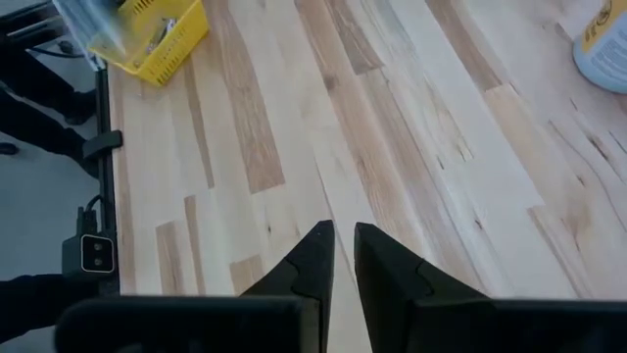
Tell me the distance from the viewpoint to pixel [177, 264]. Pixel [177, 264] sits about 38.0 cm away.
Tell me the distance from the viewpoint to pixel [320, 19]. Pixel [320, 19] sits about 46.9 cm away.
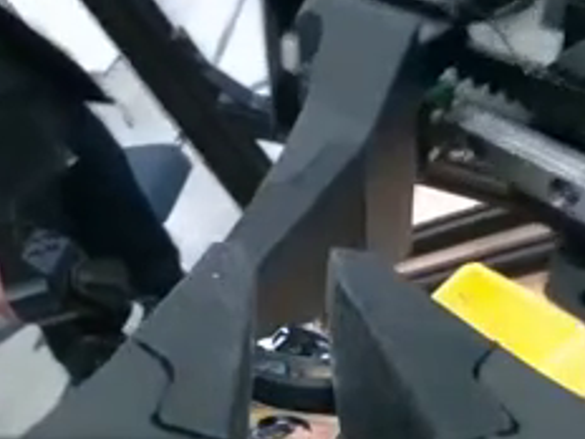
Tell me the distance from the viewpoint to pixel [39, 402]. Pixel [39, 402] sits about 242.9 cm away.
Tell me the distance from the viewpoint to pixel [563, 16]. Pixel [563, 16] sits about 16.1 cm away.
